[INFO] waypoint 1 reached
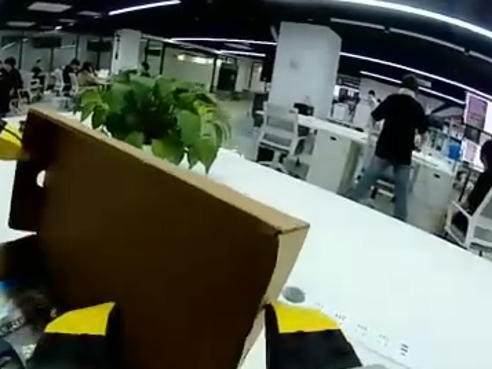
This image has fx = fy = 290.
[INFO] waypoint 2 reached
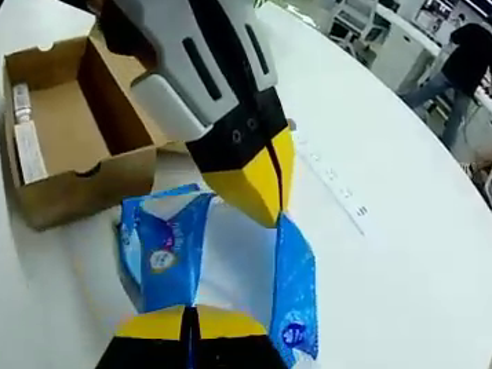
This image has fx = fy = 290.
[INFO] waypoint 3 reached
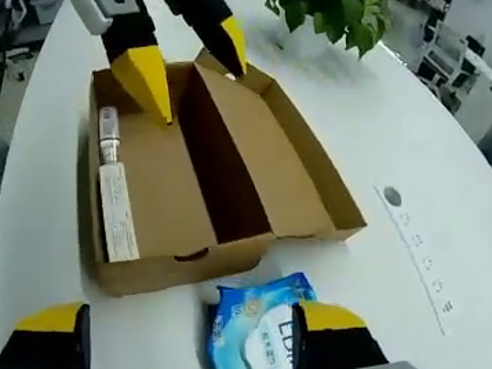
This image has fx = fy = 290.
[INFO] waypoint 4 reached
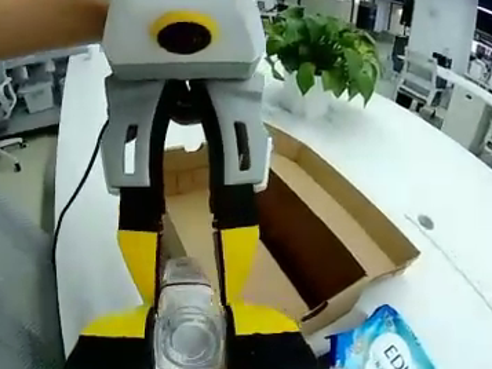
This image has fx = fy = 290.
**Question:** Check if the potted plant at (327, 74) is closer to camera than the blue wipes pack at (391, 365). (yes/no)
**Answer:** no

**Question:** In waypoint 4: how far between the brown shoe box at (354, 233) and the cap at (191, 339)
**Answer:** roughly 0.367 metres

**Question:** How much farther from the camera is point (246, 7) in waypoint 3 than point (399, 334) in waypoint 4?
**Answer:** 0.630 metres

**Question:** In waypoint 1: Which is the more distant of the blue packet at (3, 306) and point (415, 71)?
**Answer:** point (415, 71)

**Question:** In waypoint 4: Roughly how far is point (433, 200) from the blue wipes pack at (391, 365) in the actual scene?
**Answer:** roughly 0.425 metres

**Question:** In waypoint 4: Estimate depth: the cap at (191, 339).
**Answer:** roughly 0.101 metres

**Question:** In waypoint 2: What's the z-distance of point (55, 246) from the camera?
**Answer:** roughly 0.270 metres

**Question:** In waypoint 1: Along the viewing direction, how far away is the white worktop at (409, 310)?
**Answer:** roughly 0.442 metres

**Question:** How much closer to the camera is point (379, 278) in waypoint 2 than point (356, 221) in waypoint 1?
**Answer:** 0.395 metres

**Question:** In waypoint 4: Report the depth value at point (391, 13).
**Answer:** roughly 4.642 metres

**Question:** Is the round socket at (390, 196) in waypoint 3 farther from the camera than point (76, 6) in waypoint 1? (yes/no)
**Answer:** no

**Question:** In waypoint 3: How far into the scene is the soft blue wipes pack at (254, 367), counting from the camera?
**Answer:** roughly 0.226 metres

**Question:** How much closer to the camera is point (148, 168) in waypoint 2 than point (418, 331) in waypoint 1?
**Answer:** 0.079 metres

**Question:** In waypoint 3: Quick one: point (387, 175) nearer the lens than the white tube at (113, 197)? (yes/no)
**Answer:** no

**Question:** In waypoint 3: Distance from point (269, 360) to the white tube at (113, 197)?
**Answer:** roughly 0.217 metres

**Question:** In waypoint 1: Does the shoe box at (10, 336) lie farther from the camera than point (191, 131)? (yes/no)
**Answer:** no

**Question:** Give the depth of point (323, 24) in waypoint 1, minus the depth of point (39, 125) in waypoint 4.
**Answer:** 2.960 metres

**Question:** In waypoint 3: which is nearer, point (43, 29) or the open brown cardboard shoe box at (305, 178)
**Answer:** the open brown cardboard shoe box at (305, 178)

